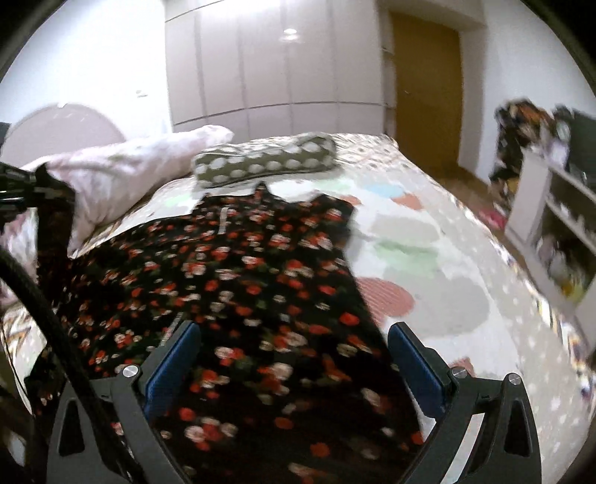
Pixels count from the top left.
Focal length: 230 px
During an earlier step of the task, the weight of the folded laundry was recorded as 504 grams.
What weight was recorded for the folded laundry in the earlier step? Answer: 504 grams
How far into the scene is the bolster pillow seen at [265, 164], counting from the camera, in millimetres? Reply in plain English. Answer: Close to 591 mm.
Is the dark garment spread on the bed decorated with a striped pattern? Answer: No, the dark garment has a floral pattern rather than stripes.
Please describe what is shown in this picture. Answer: The picture shows a bedroom in which a black garment with red and white flowers is spread on a bed in front of a gripper, with a spotted pillow, pale bedding, a brown door and a cluttered shelf unit beyond.
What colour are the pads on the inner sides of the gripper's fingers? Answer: The pads on the gripper's fingers are blue.
